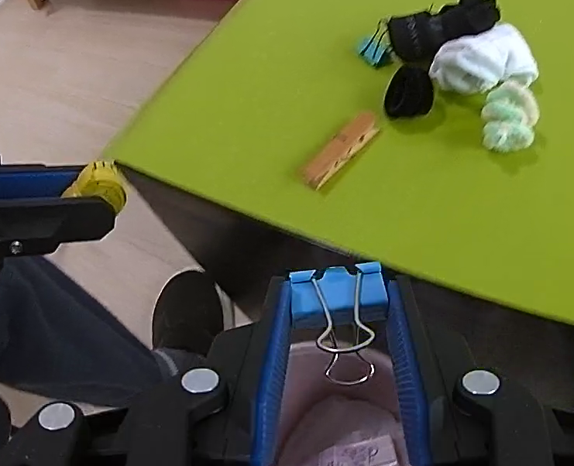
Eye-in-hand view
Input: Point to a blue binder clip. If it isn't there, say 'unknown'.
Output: column 337, row 286
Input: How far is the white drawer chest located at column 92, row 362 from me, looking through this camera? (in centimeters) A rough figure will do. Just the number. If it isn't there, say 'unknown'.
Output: unknown
